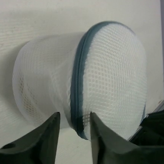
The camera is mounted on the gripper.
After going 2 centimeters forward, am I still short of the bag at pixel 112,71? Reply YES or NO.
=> YES.
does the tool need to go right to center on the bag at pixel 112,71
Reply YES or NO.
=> YES.
